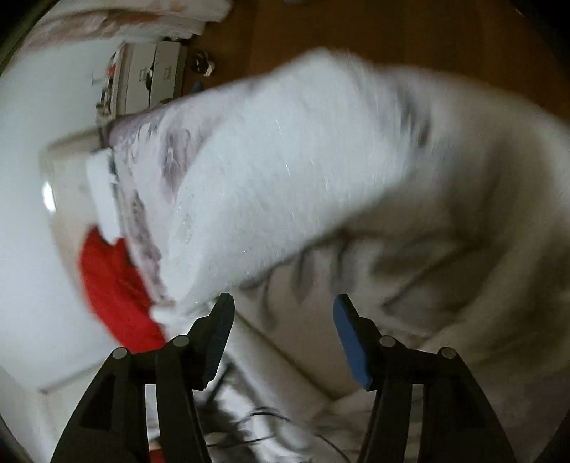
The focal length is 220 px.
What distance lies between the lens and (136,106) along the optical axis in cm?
101.0

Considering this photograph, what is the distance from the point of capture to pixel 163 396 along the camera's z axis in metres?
0.047

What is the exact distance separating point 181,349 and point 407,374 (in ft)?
0.261

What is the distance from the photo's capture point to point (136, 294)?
41.96 inches

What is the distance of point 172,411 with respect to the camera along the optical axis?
1.65 inches

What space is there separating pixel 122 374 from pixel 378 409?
0.084 metres

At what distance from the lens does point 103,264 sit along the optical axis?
3.726 ft

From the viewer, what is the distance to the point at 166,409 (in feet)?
0.138

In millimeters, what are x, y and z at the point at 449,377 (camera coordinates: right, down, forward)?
(57, 46, 49)

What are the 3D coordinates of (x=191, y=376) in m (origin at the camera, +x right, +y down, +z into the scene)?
(-0.034, 0.048, 0.064)

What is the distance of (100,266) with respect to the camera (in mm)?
1131

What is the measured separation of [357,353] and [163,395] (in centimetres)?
7.1

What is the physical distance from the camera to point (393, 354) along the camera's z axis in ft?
0.208

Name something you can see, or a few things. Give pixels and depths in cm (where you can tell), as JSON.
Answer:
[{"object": "red garment", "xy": [118, 281], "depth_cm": 110.1}, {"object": "floral bedspread", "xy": [142, 199]}, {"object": "white fluffy sweater", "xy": [285, 178]}]

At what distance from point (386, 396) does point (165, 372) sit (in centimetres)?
7.0
